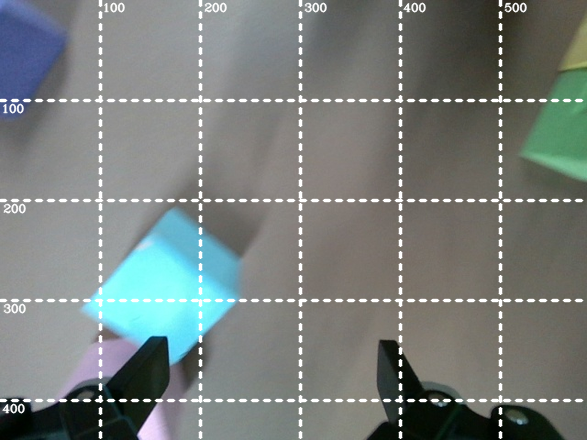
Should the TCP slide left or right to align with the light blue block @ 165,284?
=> Going by the photo, left.
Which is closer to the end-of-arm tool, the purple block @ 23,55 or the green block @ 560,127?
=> My pick is the purple block.
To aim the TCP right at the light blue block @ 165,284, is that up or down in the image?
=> Go up.
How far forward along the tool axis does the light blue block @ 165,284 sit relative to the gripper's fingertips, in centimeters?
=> It's 3.4 centimetres.
